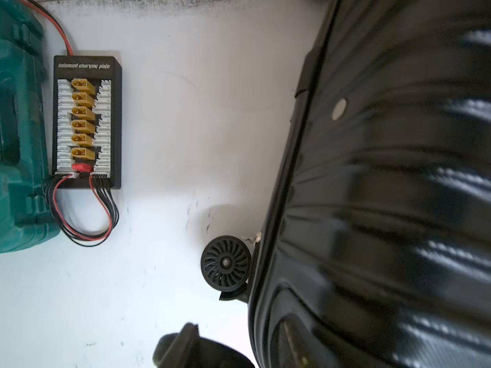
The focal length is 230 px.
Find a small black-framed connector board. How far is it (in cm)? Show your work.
Location: (86, 76)
Opposite edges: (86, 187), (87, 56)
Apparent span = √((87 - 86)² + (187 - 56)²) = 131 px
Actual span ≈ 13.6 cm
Depth = focal length · actual span / apparent span = 230 · 13.6 / 131 = 23.9 cm
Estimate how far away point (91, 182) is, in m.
0.244
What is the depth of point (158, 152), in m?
0.270
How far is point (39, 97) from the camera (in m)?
0.241
